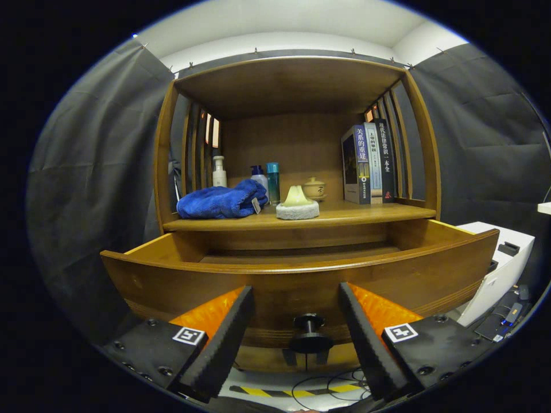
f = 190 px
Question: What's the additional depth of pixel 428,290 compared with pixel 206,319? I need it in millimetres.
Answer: 38 mm

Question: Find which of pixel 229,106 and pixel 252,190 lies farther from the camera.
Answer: pixel 229,106

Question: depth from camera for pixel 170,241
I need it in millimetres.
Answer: 328 mm

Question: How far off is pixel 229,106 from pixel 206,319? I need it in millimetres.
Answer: 647 mm

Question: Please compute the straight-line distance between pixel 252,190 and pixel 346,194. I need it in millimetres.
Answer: 340 mm

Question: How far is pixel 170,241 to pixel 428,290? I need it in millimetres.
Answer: 420 mm

